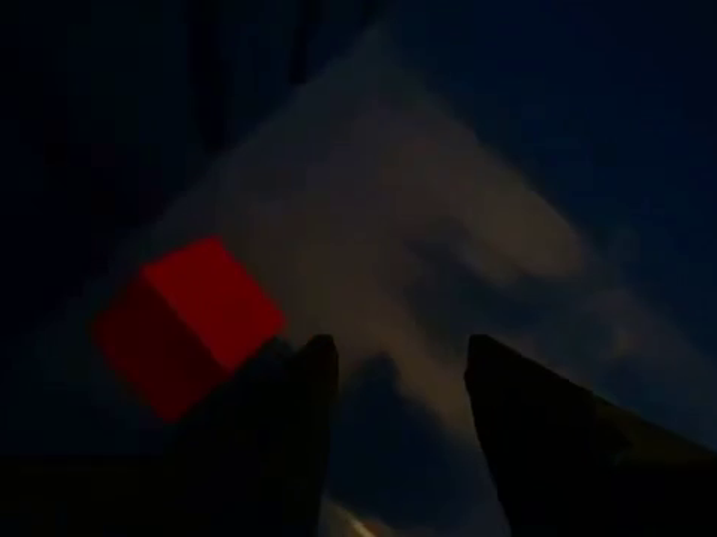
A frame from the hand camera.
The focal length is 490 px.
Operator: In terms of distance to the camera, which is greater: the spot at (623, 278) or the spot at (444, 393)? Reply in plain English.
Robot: Of the spot at (623, 278) and the spot at (444, 393), the camera is farther from the spot at (623, 278).
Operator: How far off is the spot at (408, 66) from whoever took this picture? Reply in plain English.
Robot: The spot at (408, 66) lies at roughly 154 mm from the camera.
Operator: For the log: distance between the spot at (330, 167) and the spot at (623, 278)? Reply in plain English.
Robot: Straight-line distance, the spot at (330, 167) to the spot at (623, 278): 100 mm.
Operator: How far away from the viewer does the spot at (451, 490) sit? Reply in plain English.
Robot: The distance between the lens and the spot at (451, 490) is 130 mm.
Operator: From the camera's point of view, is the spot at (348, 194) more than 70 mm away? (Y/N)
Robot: Y
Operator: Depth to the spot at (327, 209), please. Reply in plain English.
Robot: Looking through the camera, the spot at (327, 209) is about 138 mm away.
